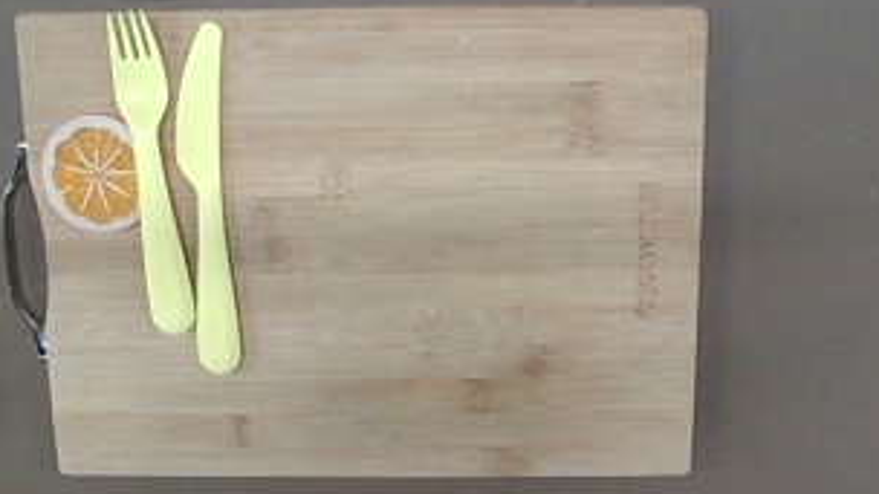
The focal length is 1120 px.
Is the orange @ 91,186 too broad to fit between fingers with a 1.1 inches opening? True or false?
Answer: true
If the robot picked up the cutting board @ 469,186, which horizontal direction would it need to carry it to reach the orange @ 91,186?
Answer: left
